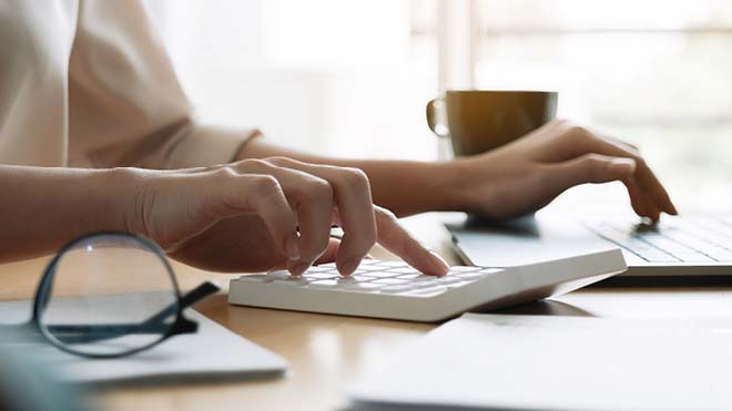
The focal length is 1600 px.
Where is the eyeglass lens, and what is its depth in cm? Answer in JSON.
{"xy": [110, 296], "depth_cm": 62.2}
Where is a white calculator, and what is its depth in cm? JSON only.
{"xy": [422, 289], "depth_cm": 70.5}
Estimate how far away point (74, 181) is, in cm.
78.2
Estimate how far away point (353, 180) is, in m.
0.735
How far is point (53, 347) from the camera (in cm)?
60.0
